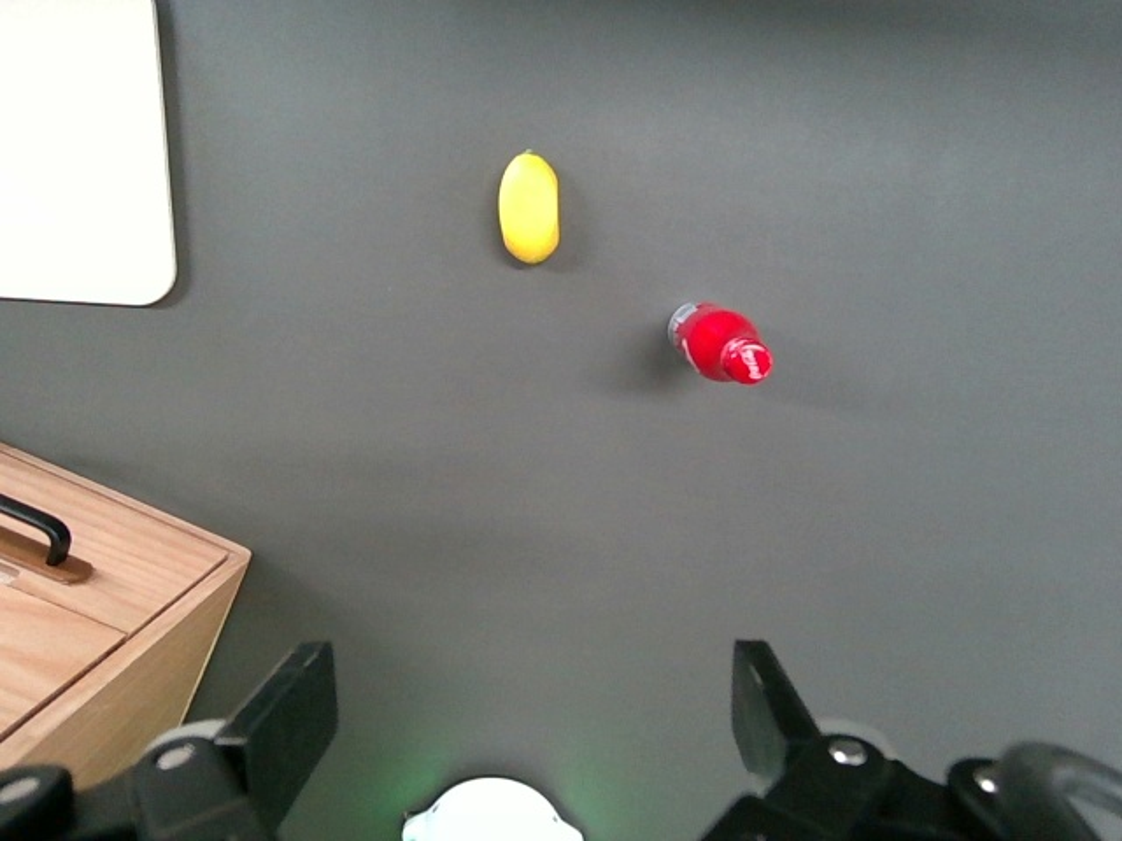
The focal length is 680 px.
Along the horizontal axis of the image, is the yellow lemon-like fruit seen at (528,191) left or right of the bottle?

left

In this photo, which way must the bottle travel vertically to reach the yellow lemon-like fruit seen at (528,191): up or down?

up

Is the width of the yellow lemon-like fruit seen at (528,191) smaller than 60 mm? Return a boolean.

true

